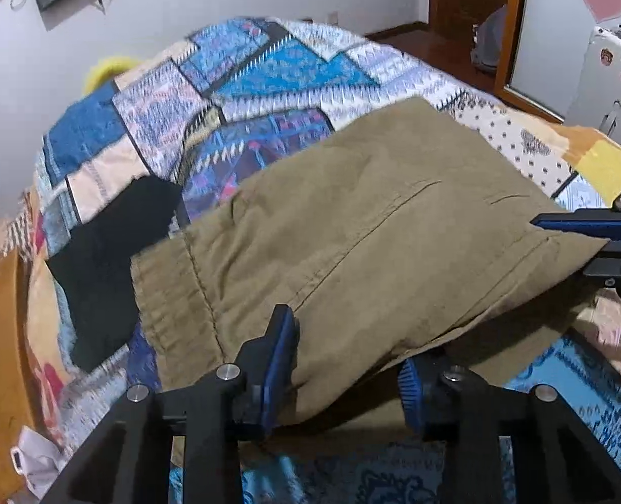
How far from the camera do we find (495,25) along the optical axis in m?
1.164

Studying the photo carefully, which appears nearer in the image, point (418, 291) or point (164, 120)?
point (418, 291)

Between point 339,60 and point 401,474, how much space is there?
586 millimetres

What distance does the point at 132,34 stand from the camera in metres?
0.963

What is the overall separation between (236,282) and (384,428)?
0.114m

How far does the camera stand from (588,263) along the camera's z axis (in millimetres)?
88

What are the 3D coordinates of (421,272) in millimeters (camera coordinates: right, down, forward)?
(38, 7, 102)

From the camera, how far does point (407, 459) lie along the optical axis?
11.3 cm

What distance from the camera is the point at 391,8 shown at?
1655 mm

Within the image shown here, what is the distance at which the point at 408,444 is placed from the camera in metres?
0.118

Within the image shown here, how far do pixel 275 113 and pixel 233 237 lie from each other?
228mm

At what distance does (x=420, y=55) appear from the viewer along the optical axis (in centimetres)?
161.4

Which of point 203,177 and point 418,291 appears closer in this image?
point 418,291

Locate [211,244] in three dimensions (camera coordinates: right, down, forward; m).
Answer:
(-0.066, -0.004, 0.200)

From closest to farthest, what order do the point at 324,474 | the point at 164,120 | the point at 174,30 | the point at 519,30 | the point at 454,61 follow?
1. the point at 324,474
2. the point at 164,120
3. the point at 519,30
4. the point at 174,30
5. the point at 454,61

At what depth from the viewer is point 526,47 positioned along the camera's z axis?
892 millimetres

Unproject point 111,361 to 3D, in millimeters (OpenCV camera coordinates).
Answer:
(-237, 130, 295)

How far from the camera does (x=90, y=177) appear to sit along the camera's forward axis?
1.599 ft

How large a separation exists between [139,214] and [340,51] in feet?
1.481

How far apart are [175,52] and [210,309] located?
0.709m

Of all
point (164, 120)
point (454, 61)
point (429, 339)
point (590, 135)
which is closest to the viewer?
point (429, 339)

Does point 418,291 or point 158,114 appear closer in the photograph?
point 418,291

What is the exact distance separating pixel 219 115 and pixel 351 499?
1.281ft
